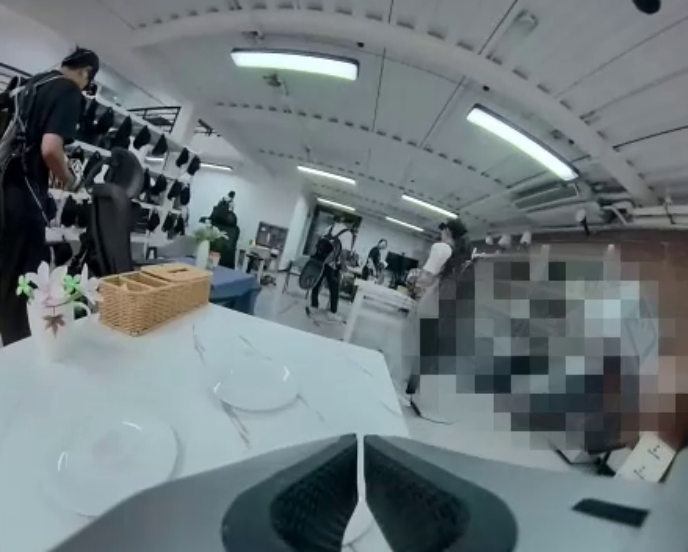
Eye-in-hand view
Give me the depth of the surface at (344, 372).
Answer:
About 0.51m
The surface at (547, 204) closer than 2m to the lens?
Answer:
No
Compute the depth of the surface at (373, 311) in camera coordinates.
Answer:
About 2.29m
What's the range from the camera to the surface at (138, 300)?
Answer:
About 0.38m
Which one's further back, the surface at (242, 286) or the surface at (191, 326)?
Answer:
The surface at (242, 286)
